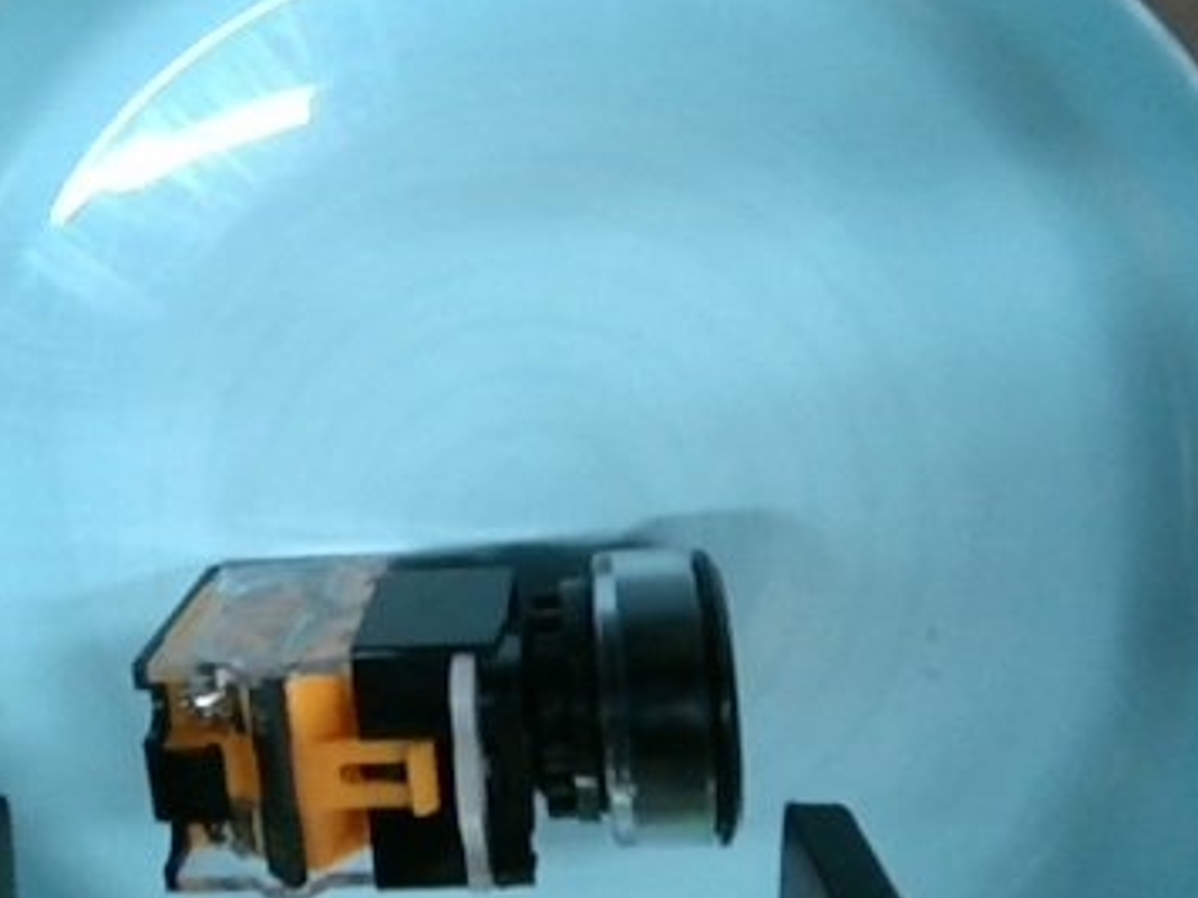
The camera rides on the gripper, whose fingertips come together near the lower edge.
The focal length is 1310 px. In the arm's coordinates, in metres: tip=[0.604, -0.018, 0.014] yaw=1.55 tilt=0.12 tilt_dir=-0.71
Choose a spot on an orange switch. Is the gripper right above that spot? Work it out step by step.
Orange switch: pixel (439, 741)
Going straight down, the gripper lands at: (412, 810)
Error right in the image ≈ 0.007 m
Error up in the image ≈ 0.026 m
Image right, in the arm's axes = (cos(yaw), sin(yaw)) = (cos(1.55), sin(1.55)) = (0.021, 1.000)
Image up, in the arm's axes = (-sin(yaw), cos(yaw)) = (-1.000, 0.021)
Move = error right * image right + error up * image up = 0.007 * (0.021, 1.000) + 0.026 * (-1.000, 0.021) = (-0.026, 0.008) m
Goal = tip + move = (0.604, -0.018) + (-0.026, 0.008) = (0.578, -0.010) m
Length of the move = sqrt((-0.026)^2 + 0.008^2) = 0.027 m
Lined up (within 0.02 m)? 0.027 >= 0.02, so no
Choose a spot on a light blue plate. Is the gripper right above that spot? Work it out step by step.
Light blue plate: pixel (573, 163)
Going straight down, the gripper lands at: (412, 810)
Error right in the image ≈ 0.023 m
Error up in the image ≈ 0.088 m
Image right, in the arm's axes = (cos(yaw), sin(yaw)) = (cos(1.55), sin(1.55)) = (0.021, 1.000)
Image up, in the arm's axes = (-sin(yaw), cos(yaw)) = (-1.000, 0.021)
Move = error right * image right + error up * image up = 0.023 * (0.021, 1.000) + 0.088 * (-1.000, 0.021) = (-0.088, 0.025) m
Goal = tip + move = (0.604, -0.018) + (-0.088, 0.025) = (0.516, 0.007) m
Length of the move = sqrt((-0.088)^2 + 0.025^2) = 0.091 m
Lined up (within 0.02 m)? 0.091 >= 0.02, so no
